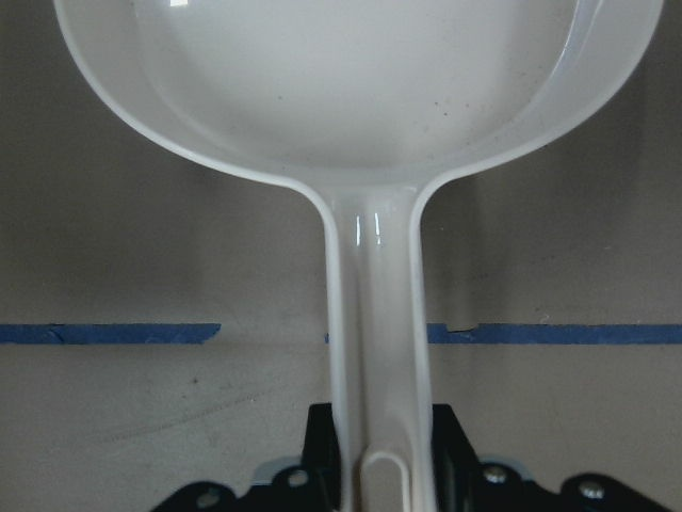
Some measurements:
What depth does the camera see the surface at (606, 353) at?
Somewhere near 24.6 centimeters.
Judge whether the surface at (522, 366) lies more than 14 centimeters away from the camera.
Yes.
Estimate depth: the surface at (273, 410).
I'd say 25.0 centimeters.
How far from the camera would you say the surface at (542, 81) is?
About 21.8 centimeters.
